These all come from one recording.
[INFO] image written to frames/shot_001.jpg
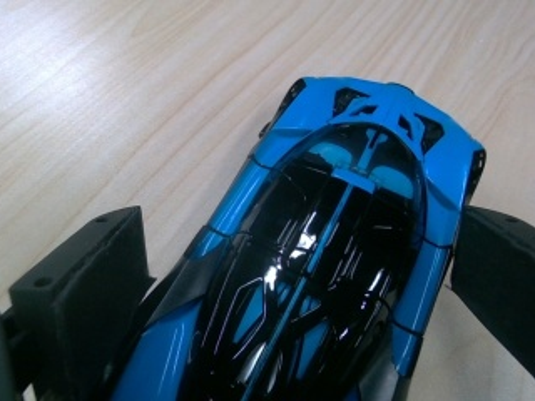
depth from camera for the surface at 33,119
14.7 centimetres
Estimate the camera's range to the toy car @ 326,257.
9.0 centimetres
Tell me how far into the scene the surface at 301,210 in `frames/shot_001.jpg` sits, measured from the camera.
9.6 centimetres
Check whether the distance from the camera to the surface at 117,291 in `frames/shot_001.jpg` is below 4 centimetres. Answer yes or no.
no
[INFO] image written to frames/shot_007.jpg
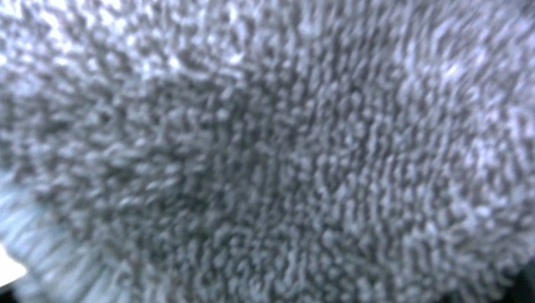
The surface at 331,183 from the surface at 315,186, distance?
0.4 centimetres
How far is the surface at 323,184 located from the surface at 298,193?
0.6 centimetres
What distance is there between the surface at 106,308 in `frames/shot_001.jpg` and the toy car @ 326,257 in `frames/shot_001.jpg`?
5.1 centimetres
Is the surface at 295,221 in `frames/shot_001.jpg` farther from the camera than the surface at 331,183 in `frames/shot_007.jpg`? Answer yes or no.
yes
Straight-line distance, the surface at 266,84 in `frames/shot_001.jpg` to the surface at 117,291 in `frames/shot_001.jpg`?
11.3 centimetres
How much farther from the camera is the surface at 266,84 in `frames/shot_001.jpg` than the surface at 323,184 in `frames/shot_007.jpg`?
10.0 centimetres
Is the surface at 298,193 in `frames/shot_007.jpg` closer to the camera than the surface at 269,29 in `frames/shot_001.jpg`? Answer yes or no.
yes
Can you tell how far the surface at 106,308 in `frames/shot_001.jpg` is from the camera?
7.2 centimetres
